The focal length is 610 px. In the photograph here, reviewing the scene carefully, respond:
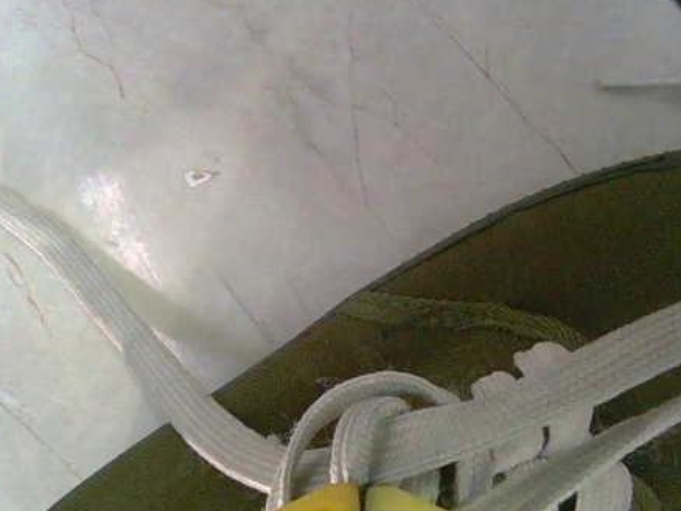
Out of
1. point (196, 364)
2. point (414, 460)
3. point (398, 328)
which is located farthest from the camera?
point (196, 364)

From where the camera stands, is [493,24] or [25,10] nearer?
[493,24]

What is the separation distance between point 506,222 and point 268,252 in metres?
0.075

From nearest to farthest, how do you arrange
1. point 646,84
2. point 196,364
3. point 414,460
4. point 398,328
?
point 414,460
point 398,328
point 646,84
point 196,364

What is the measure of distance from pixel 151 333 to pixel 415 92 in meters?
0.109

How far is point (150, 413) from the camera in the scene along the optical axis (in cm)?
19.2

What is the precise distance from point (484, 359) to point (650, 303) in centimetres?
3.9

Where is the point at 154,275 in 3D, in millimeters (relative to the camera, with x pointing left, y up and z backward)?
(59, -7, -194)

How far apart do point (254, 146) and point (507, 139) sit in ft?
0.248

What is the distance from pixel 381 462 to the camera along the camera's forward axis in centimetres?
10.4

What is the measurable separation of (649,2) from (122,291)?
17.7 centimetres

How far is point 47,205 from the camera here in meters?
0.203

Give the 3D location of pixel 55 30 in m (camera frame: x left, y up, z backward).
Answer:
(0.094, 0.074, -0.207)

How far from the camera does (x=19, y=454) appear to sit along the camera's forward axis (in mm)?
200

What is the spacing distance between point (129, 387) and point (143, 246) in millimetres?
45

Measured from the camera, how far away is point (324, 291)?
183mm

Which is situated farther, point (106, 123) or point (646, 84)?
point (106, 123)

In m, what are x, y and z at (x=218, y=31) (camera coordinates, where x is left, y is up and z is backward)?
(0.038, 0.070, -0.195)

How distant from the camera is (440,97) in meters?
0.180

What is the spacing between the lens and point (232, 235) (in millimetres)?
190

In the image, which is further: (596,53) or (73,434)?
(73,434)

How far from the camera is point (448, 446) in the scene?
4.14 inches

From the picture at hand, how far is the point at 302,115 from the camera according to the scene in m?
0.188
